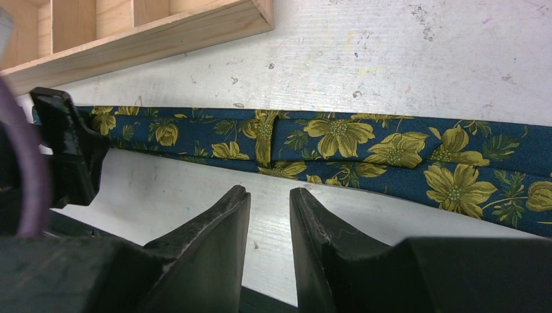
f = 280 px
The z-distance from the camera to the surface at x=454, y=235 is 19.0 cm.
The z-distance from the camera to the surface at x=23, y=53 is 35.1 cm.
The z-distance from the camera to the surface at x=373, y=150 is 19.7 cm.
The z-distance from the camera to the surface at x=156, y=108 is 28.6 cm.
